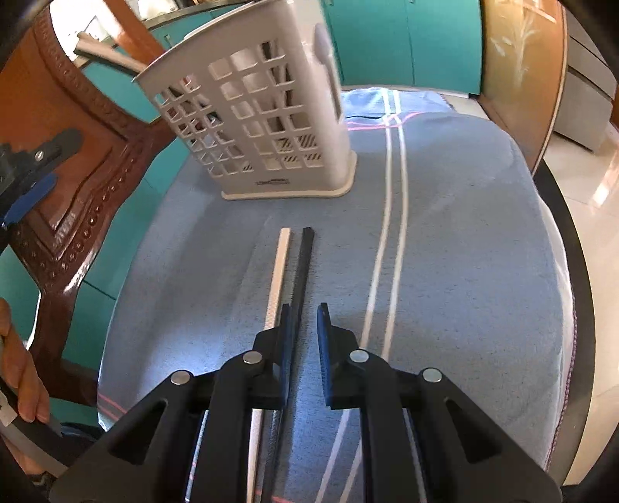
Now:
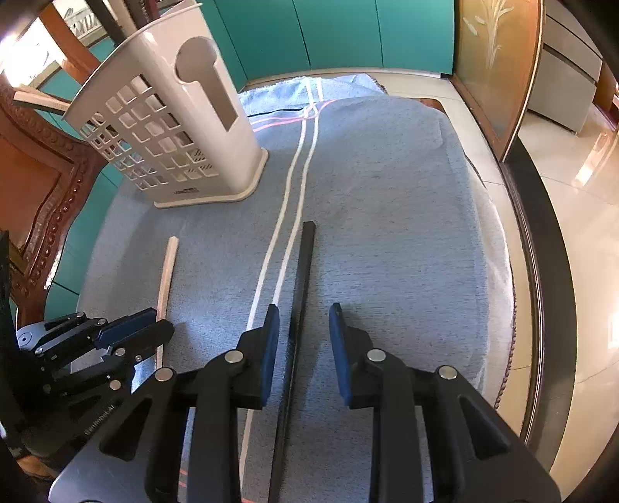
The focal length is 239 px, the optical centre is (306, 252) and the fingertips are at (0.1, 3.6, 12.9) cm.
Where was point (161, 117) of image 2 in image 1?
[280, 93]
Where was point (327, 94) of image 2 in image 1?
[404, 107]
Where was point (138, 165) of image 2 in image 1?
[222, 147]
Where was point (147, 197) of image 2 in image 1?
[217, 186]
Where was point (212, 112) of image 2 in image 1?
[331, 100]
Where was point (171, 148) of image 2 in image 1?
[277, 130]
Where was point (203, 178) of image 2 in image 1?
[302, 169]
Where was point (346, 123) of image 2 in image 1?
[434, 135]
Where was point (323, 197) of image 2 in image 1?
[426, 199]
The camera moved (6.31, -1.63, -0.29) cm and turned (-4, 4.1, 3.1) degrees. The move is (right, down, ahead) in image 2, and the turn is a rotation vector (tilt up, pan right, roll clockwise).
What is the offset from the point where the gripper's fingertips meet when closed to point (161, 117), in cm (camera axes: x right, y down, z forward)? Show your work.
Match in image 1: (280, 93)
Lens distortion: too large to triangulate
Depth ≈ 11.5 cm
Right of the camera ≈ -9.4 cm
Down from the camera ≈ -8.7 cm
From the fingertips = (right, down, depth) − fingertips = (-9.4, -8.7, 11.5) − (0.1, 3.6, 12.9) = (-9.5, -12.3, -1.4) cm
Would closing now pinch that exact spot? no
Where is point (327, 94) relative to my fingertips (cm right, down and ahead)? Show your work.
Match in image 1: (404, 107)
Lens distortion: too large to triangulate
Depth ≈ 20.9 cm
Right of the camera ≈ 2.2 cm
Down from the camera ≈ -16.4 cm
From the fingertips = (right, down, depth) − fingertips = (2.2, -16.4, 20.9) − (0.1, 3.6, 12.9) = (2.1, -20.0, 8.0) cm
Would closing now pinch that exact spot? no
